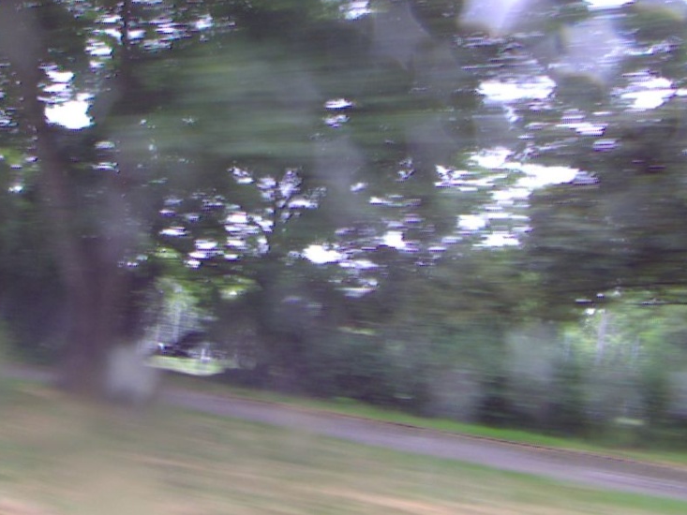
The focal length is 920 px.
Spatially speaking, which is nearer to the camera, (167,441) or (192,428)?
(167,441)

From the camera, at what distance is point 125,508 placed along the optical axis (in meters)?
6.24

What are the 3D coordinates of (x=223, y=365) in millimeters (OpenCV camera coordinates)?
(-2767, 2383, 21085)

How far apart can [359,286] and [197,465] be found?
1233cm

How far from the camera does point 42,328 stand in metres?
24.1

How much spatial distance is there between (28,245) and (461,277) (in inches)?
421

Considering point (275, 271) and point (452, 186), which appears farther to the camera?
point (275, 271)

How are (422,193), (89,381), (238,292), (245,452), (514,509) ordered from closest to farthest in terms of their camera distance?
(422,193)
(514,509)
(245,452)
(89,381)
(238,292)

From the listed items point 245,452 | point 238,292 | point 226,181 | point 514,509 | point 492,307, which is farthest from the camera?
point 238,292

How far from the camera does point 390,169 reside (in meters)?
6.03

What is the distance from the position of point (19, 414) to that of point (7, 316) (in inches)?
617

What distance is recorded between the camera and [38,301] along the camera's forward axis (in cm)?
2235

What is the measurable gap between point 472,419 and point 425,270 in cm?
428

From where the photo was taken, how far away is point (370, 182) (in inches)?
232

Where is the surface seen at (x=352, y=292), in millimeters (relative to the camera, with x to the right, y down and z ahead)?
(172, 739, 20177)

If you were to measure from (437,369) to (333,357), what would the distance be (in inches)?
100

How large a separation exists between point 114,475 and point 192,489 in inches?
28.2

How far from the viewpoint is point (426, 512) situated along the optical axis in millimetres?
6553

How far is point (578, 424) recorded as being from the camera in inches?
607

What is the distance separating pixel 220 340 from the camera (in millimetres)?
20252

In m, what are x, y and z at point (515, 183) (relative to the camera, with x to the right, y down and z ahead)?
(1.12, -0.45, 6.40)

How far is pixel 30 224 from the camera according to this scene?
22976 mm

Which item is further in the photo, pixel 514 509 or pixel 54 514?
pixel 514 509
